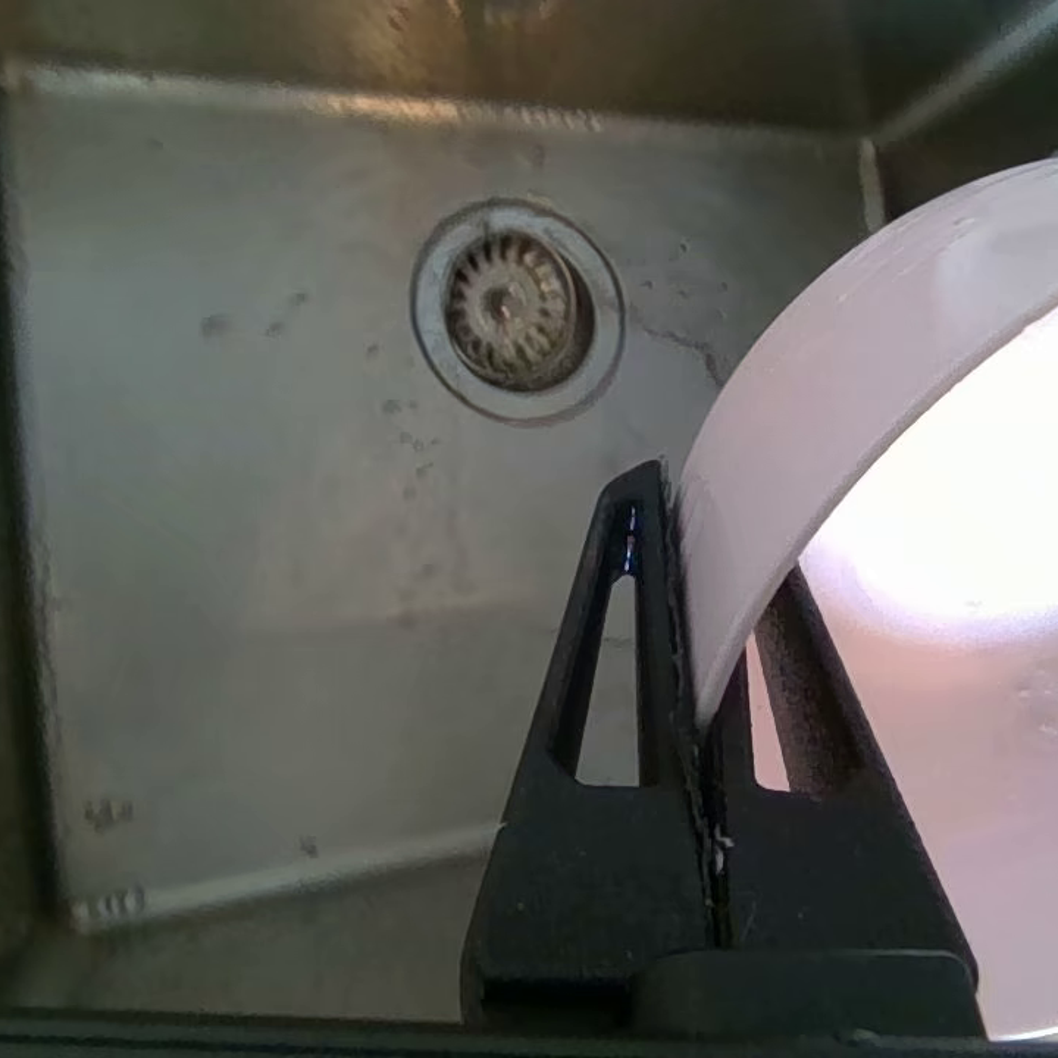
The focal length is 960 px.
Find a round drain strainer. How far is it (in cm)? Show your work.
Location: (512, 284)
Opposite edges: (517, 202), (517, 420)
Apparent size = 420 − 202 = 218 px
Real size ≈ 11.9 cm
Depth = focal length × real size / apparent size = 960 × 11.9 / 218 = 52.4 cm
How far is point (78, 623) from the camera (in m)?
0.42
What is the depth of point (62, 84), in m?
0.43
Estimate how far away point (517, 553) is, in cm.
50.6
